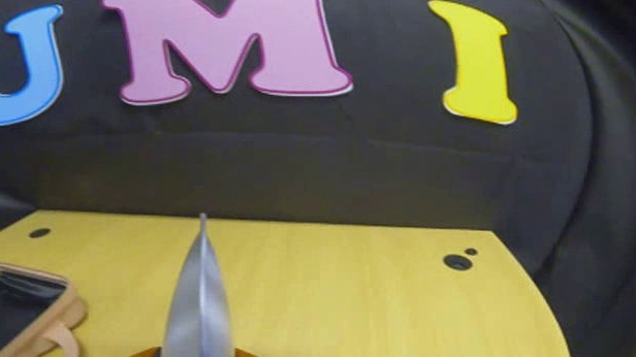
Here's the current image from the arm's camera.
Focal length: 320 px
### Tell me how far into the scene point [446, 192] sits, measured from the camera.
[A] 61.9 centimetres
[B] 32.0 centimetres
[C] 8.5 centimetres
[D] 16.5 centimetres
[A] 61.9 centimetres

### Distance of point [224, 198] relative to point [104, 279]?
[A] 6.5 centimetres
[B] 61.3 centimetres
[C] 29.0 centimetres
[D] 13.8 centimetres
[C] 29.0 centimetres

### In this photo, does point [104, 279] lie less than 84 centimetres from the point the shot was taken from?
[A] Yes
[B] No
[A] Yes

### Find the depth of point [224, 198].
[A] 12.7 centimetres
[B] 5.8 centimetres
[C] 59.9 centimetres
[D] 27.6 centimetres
[C] 59.9 centimetres

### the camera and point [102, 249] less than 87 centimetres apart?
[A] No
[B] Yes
[B] Yes

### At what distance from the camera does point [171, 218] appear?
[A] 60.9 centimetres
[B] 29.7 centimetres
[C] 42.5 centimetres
[A] 60.9 centimetres

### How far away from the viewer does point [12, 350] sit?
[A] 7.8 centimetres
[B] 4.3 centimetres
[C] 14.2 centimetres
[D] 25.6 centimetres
[C] 14.2 centimetres

